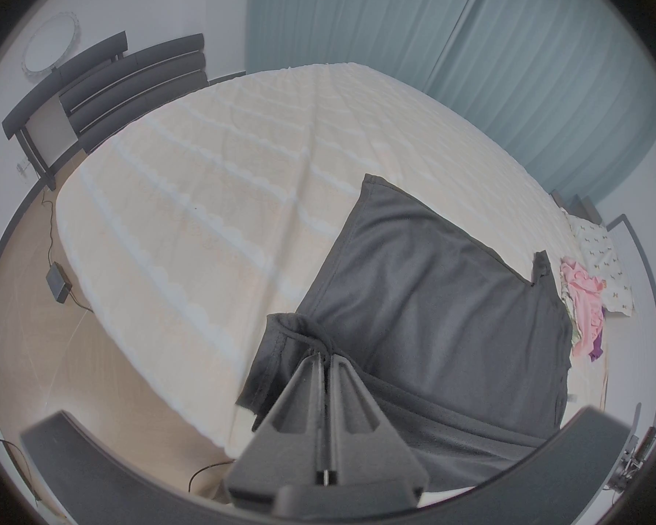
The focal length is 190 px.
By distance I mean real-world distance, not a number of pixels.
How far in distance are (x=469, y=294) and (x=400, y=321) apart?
0.378ft

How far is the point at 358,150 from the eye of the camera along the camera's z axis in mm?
287

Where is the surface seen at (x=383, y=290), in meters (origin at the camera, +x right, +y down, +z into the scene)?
(0.054, 0.027, 0.179)

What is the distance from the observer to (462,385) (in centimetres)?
15.3

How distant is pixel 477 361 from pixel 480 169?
0.522 m

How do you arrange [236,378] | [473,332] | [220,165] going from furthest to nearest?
[220,165] > [473,332] > [236,378]

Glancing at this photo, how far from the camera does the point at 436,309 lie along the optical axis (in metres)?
0.186

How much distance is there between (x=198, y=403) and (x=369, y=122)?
526 millimetres

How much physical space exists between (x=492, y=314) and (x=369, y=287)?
0.617 ft

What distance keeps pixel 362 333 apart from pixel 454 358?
111mm

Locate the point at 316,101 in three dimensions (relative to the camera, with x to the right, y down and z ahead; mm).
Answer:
(-25, -362, 349)

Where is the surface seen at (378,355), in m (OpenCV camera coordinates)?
(0.044, 0.081, 0.152)

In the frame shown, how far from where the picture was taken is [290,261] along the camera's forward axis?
0.584 ft

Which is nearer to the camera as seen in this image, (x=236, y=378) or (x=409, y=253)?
(x=236, y=378)

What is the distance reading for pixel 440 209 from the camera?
0.269 meters

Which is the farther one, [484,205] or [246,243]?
[484,205]

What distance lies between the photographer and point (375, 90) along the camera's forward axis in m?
0.521

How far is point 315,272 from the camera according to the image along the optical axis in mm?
179

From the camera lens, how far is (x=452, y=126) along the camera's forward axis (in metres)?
0.557

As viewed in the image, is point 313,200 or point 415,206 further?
point 415,206

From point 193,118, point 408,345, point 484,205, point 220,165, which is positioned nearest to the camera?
point 408,345

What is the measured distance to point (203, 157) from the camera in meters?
0.217

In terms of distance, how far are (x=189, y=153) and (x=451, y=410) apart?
44.9 cm
